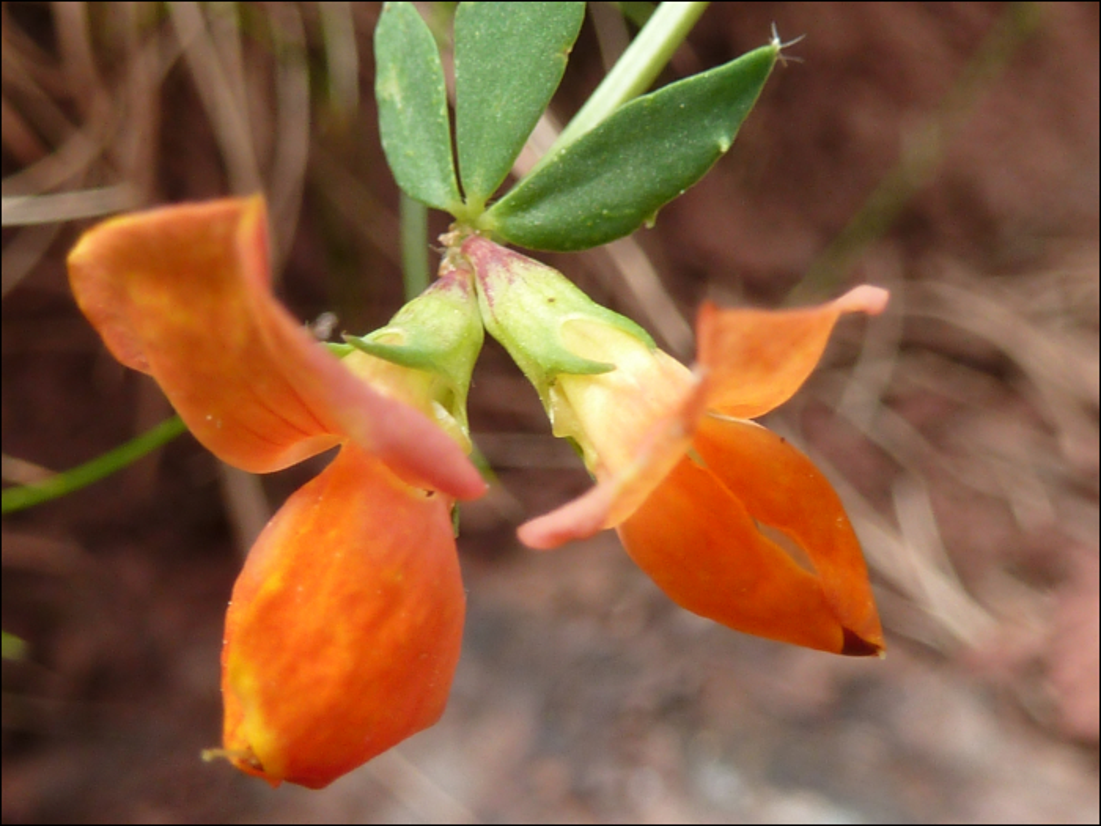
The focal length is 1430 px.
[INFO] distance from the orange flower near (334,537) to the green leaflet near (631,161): 0.6 inches.
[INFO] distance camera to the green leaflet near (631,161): 1.6 inches.
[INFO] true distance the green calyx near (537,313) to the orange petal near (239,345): 0.4 inches.
